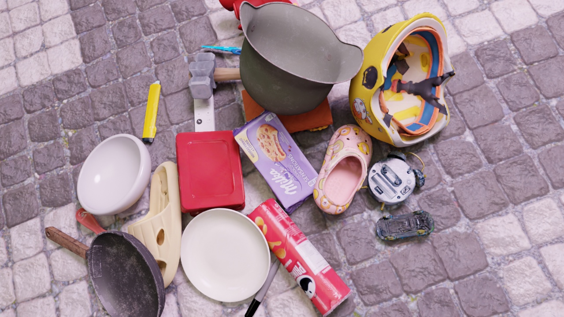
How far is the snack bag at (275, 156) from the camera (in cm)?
79.6
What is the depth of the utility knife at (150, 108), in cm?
91.9
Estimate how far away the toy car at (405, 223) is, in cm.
76.7
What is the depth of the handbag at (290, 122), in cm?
85.0
